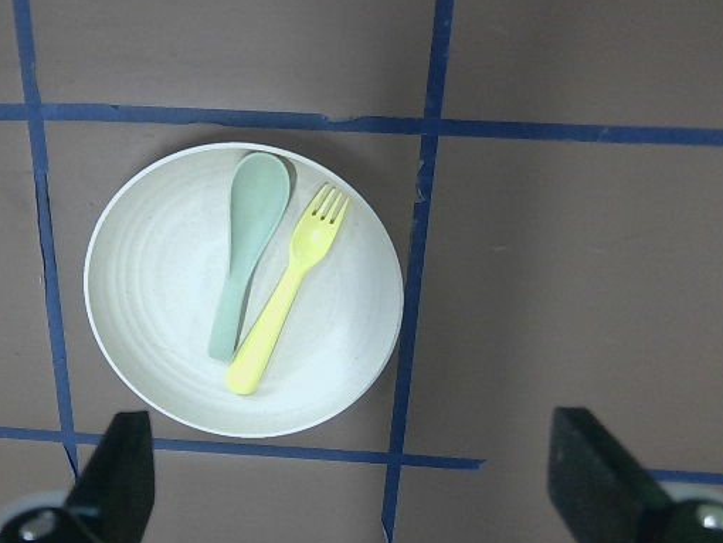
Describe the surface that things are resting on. It is a flat brownish-grey surface marked with a grid of blue tape lines.
Is the plate at (156, 295) positioned less than 50 cm from the arm's fingertips? Yes or no? Yes
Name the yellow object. A fork.
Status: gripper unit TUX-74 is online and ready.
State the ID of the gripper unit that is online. TUX-74
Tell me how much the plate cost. I can't tell the plate's price from a photo.
